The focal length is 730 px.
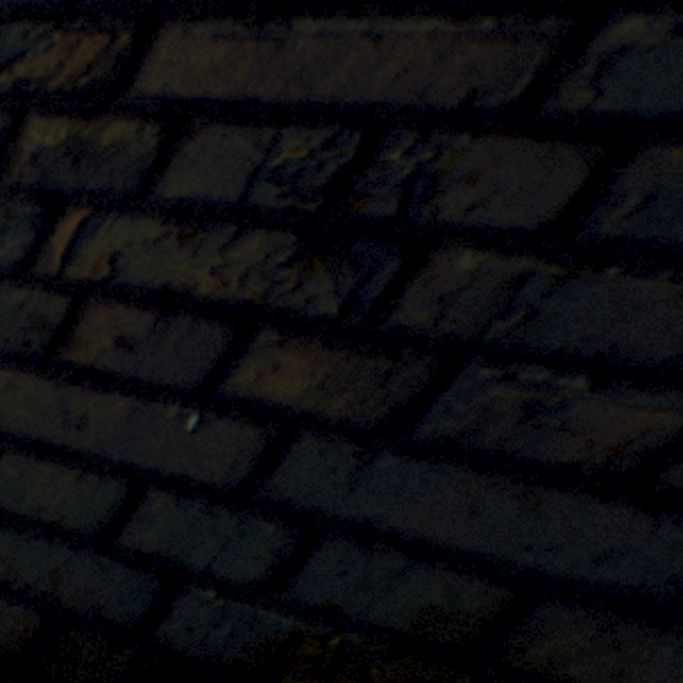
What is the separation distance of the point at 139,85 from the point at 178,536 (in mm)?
413

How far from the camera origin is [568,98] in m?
0.58

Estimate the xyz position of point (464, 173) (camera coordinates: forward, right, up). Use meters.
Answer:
(0.60, 0.09, 0.12)

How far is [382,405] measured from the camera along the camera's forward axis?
2.00ft

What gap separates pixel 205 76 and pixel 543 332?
35 centimetres

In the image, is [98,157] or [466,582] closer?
[466,582]

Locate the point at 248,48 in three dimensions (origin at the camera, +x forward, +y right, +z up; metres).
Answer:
(0.64, -0.08, 0.24)

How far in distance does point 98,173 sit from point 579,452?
1.57 ft

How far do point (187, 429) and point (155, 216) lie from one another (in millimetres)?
196

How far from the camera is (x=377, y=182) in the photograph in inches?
24.2

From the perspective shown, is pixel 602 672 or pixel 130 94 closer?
pixel 602 672

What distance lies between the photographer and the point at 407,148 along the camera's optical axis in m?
0.61

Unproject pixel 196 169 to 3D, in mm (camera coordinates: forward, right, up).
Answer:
(653, -132, 149)

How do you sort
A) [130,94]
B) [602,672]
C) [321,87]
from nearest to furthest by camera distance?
[602,672] → [321,87] → [130,94]

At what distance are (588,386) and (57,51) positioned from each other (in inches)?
21.8

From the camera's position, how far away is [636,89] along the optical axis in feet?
1.88

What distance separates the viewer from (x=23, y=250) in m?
0.70

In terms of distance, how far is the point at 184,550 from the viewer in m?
0.65

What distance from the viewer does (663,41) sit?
57 cm

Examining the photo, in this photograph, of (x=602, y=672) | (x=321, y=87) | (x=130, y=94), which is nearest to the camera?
(x=602, y=672)

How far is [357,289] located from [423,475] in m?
0.16

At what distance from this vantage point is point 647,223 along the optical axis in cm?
57
